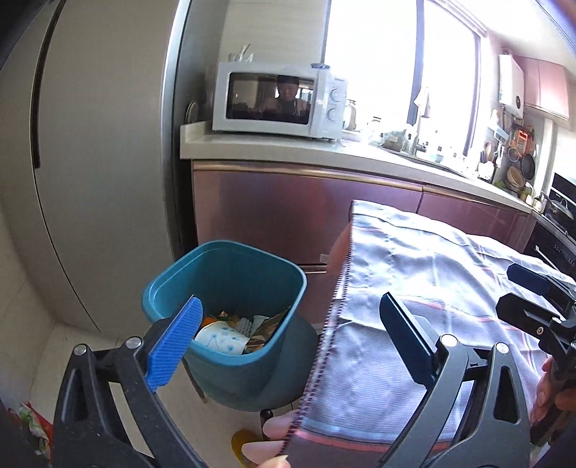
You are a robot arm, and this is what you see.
For the white microwave @ (277, 99) and the teal trash bin @ (230, 274), whose distance to the camera is larger?
white microwave
Can you tell me whether the cloth-covered table @ (432, 288) or the white dotted paper cup @ (221, 338) is closer to the camera?
cloth-covered table
How much farther away does the surface at (364, 121) sit than the foil wrapper @ (266, 326)? Use centimetres.
81.1
Quick one: depth of the surface at (377, 253)? Use centimetres.
28.9
Now determine: the surface at (350, 69) or the surface at (196, 185), which is farther from the camera?
surface at (350, 69)
